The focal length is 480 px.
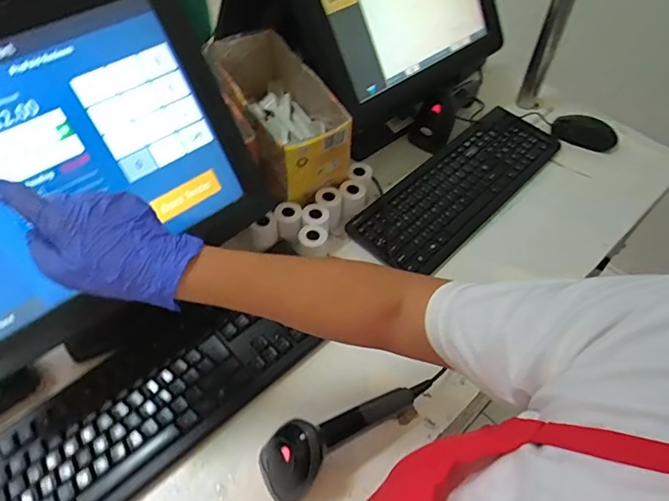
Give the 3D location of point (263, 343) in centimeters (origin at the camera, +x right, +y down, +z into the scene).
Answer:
(-8.8, 11.5, 59.5)

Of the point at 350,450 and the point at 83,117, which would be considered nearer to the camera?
the point at 83,117

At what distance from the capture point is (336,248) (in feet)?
2.362

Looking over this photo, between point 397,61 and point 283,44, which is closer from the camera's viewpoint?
point 283,44

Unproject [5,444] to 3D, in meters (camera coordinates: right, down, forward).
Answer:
(-0.347, 0.205, 0.507)

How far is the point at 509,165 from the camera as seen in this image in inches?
31.62

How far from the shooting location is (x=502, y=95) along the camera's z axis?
3.518ft

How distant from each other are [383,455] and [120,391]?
0.304 metres

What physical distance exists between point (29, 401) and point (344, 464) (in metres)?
0.377

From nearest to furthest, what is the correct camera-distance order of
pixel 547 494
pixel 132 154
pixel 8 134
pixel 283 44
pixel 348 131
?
pixel 547 494
pixel 8 134
pixel 132 154
pixel 348 131
pixel 283 44

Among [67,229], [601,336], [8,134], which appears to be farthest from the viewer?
[8,134]

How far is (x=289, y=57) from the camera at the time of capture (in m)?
0.726

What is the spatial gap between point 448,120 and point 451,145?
5.0 centimetres

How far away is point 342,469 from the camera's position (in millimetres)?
521

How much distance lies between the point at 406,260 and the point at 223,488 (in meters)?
0.369

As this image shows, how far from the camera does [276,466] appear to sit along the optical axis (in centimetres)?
49.7

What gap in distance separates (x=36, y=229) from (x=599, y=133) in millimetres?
870

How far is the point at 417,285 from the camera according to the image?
40.6 cm

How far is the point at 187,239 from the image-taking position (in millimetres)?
397

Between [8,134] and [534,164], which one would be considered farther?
[534,164]

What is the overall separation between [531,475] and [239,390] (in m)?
0.391

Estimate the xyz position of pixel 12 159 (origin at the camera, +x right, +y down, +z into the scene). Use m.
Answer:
(-0.294, -0.083, 0.440)

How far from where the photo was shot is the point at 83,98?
0.465 m
